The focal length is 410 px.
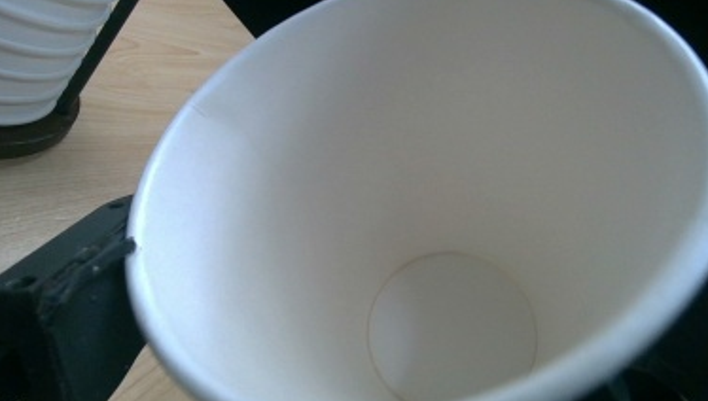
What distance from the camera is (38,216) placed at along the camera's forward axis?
184 millimetres

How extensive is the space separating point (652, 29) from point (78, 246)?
0.103 metres

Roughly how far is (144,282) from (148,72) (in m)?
0.298

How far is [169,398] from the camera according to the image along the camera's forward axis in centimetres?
17.5

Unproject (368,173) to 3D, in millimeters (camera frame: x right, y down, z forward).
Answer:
(4, -8, 115)

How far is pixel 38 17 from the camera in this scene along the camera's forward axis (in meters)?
0.156

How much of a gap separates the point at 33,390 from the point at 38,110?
185mm

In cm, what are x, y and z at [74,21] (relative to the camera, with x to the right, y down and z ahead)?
(-11.4, -7.3, 16.8)

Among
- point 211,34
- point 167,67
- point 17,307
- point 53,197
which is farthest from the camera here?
point 211,34

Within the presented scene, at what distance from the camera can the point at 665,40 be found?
70 mm

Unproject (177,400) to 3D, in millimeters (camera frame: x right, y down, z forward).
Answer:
(-77, 87, 176)

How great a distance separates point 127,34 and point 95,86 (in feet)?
0.286

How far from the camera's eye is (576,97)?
84 millimetres

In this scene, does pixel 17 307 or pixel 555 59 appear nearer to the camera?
pixel 17 307

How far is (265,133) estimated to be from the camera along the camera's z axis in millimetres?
98

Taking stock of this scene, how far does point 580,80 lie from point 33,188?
0.224 metres

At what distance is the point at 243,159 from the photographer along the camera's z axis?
0.314 feet

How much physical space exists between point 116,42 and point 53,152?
14.0 centimetres

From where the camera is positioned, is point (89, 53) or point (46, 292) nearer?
point (46, 292)

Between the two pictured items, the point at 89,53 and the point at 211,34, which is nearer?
the point at 89,53

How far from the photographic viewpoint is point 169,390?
176mm

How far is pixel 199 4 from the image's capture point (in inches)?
18.71

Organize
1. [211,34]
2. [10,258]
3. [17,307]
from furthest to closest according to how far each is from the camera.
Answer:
[211,34] > [10,258] > [17,307]
